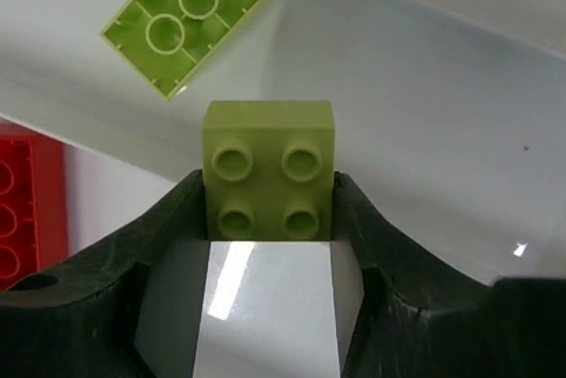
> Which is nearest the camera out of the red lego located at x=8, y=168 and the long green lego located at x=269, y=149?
The long green lego.
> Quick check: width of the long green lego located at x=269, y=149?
3.1 cm.
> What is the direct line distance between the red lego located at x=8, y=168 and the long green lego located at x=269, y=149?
11.4 cm.
